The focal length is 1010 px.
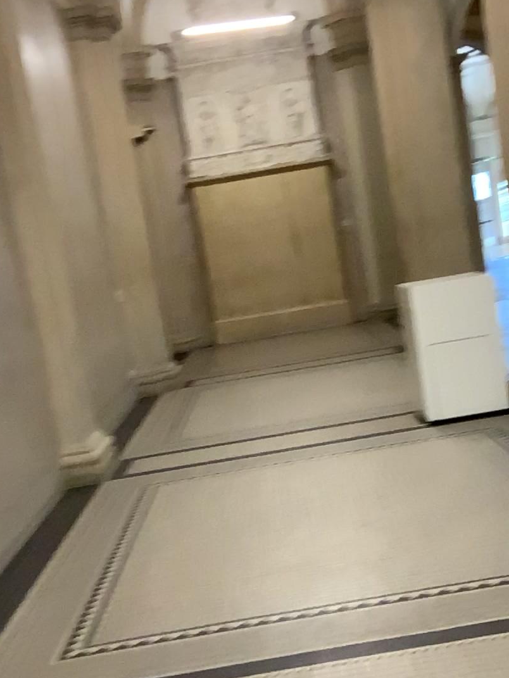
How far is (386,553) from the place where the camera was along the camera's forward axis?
4510mm

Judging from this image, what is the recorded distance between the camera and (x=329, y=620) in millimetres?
3831

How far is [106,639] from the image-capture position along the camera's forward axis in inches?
158

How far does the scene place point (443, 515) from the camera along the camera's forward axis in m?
4.89

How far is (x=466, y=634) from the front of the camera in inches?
137

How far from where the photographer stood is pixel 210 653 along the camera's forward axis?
370 cm
